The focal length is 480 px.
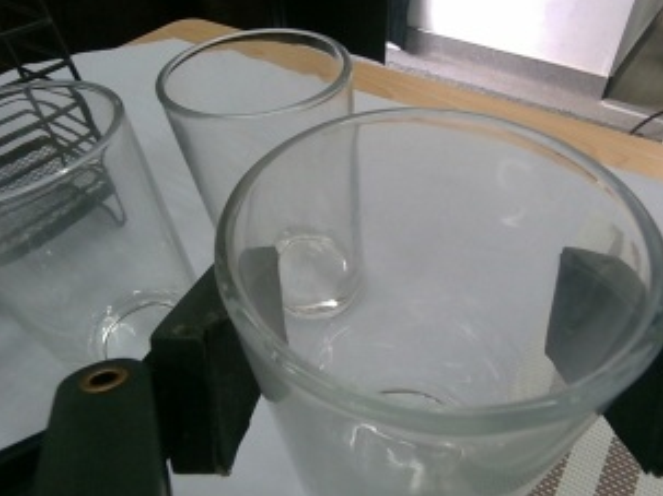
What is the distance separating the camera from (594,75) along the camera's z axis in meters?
1.48

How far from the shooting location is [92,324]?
0.520ft

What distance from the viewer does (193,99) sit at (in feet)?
0.55

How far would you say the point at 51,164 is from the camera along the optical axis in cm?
17.6

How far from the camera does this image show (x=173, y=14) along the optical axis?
1.27 m

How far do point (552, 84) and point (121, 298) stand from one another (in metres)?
1.75

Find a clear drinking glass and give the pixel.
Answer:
(438, 320)

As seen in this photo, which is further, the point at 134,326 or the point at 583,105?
the point at 583,105

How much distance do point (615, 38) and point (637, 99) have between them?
222 millimetres

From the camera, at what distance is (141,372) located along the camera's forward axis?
0.07m

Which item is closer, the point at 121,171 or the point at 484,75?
the point at 121,171

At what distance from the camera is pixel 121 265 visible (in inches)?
5.88

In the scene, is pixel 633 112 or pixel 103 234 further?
pixel 633 112

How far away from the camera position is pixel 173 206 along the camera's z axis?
0.921 ft

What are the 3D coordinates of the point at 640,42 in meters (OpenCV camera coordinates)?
(1.194, -0.798, 1.734)

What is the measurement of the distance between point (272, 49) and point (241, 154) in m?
0.06

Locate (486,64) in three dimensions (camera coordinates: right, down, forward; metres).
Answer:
(0.567, -0.670, 1.688)

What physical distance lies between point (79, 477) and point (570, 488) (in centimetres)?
16.2
